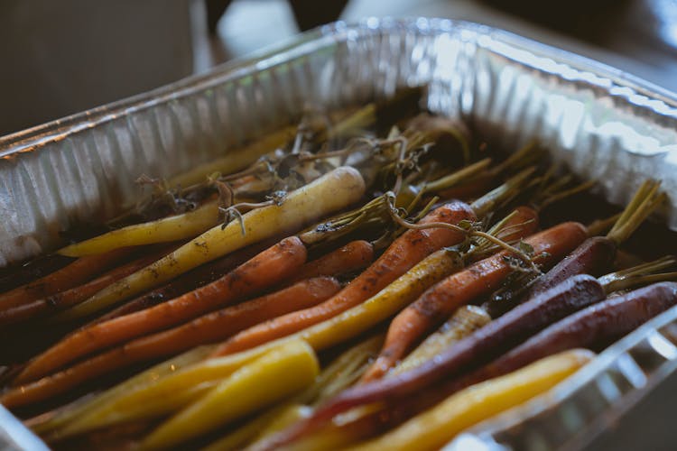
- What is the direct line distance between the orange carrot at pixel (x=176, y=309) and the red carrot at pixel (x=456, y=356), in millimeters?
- 121mm
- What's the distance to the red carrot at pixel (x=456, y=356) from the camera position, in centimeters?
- 37.0cm
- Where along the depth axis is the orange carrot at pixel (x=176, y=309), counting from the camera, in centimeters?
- 40.7cm
